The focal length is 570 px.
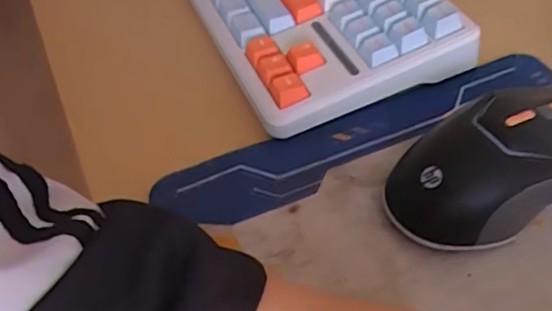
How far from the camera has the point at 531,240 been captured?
0.857ft

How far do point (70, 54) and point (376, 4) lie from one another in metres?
0.35

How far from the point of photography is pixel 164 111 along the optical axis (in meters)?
0.53

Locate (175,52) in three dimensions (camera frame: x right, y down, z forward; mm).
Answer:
(-84, -86, 476)

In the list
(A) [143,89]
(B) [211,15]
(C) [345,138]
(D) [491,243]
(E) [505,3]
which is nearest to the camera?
(D) [491,243]

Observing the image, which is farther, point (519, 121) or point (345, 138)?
point (345, 138)

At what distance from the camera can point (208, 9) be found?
40.4 centimetres

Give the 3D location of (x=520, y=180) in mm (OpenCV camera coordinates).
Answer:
(109, 11, 249)

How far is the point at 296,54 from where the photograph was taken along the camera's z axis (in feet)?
1.08

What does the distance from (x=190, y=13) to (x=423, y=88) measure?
7.34 inches

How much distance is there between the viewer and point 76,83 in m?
0.59

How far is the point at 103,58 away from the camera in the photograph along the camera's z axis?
55.2 cm

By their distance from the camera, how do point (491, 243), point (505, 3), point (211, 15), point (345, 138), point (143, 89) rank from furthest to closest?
point (143, 89) > point (505, 3) > point (211, 15) > point (345, 138) > point (491, 243)

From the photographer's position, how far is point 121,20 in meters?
0.51

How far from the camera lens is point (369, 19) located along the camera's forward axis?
33.8 centimetres

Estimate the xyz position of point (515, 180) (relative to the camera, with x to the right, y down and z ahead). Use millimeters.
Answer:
(107, 11, 250)

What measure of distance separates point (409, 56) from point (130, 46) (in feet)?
0.96

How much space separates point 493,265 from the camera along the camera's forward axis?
0.839ft

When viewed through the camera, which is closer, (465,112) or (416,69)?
(465,112)

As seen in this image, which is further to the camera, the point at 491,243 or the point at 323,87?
the point at 323,87

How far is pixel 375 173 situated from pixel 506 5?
265 millimetres

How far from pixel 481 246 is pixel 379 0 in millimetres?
168

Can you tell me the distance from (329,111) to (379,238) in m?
0.08
